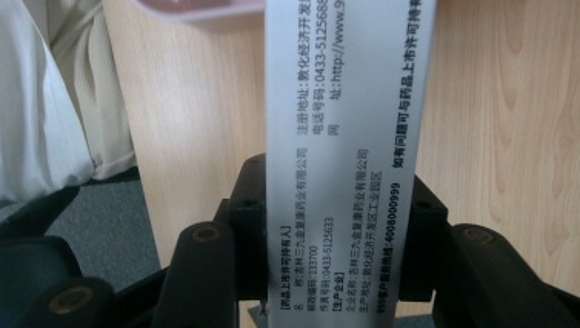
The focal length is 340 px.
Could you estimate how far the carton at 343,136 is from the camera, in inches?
2.6
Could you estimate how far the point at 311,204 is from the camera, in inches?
2.8
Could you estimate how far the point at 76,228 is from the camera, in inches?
38.5
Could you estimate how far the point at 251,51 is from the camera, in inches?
11.2
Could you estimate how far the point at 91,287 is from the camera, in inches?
2.3
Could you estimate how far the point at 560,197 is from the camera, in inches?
13.5
